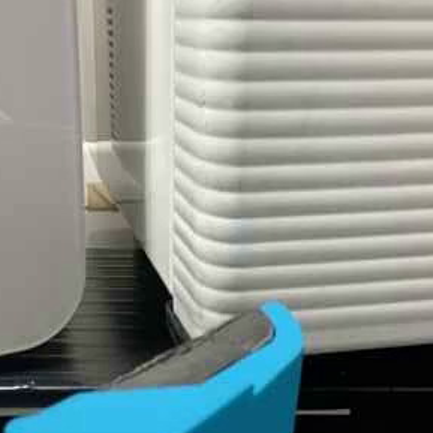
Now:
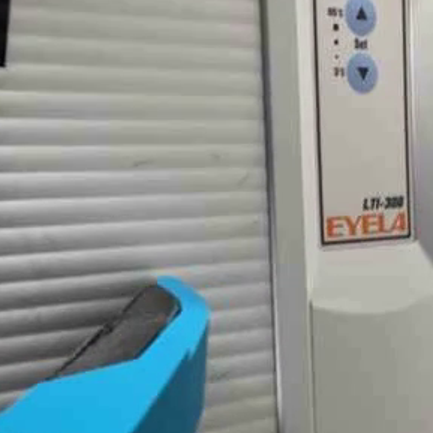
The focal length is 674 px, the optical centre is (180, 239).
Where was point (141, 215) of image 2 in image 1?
out of view
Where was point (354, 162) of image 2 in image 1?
out of view
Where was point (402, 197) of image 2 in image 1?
out of view
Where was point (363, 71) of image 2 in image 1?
out of view
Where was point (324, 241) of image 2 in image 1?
out of view
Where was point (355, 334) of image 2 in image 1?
out of view
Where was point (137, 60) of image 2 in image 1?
out of view
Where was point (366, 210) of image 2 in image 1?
out of view
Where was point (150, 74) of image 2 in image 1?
out of view
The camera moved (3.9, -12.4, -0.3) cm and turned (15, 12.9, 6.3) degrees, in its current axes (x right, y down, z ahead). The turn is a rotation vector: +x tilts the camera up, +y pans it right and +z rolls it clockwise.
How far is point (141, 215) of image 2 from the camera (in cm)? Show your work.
In image 1: out of view, so can't triangulate
Depth ≈ 18.5 cm
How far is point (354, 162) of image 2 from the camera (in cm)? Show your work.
In image 1: out of view, so can't triangulate
Depth ≈ 21.5 cm
